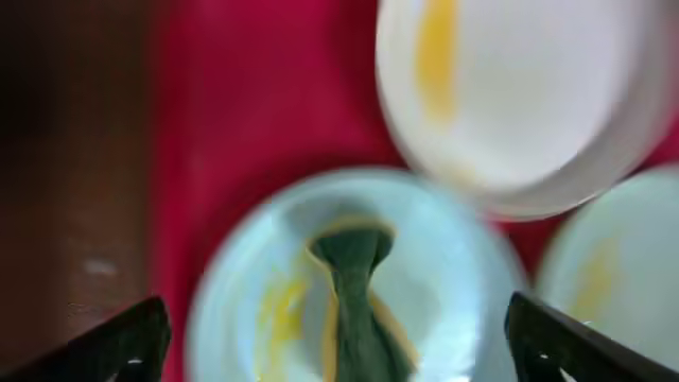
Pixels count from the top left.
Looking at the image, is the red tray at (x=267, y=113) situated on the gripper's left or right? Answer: Left
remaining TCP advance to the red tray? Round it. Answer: About 13 cm
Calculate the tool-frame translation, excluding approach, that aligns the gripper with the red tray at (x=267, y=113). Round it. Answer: Left: 4 cm; up: 3 cm
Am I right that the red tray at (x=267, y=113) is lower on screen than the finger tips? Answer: No
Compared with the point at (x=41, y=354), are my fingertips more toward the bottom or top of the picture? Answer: Top
